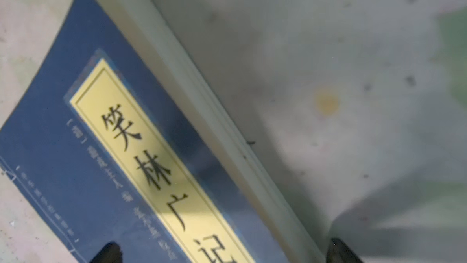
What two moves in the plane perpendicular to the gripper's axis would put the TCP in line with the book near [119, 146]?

3.3 cm to the left / 3.3 cm up.

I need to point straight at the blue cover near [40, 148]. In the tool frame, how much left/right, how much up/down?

7.4 cm to the left / 2.1 cm up.

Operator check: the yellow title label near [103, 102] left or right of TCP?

Left.

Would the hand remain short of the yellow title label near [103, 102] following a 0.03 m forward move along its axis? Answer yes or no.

No.

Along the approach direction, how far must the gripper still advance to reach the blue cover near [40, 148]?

3.2 cm.

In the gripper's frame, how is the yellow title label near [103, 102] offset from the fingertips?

3.7 cm to the left / 4.8 cm up / 1.8 cm forward.

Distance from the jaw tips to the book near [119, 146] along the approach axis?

1.5 cm.

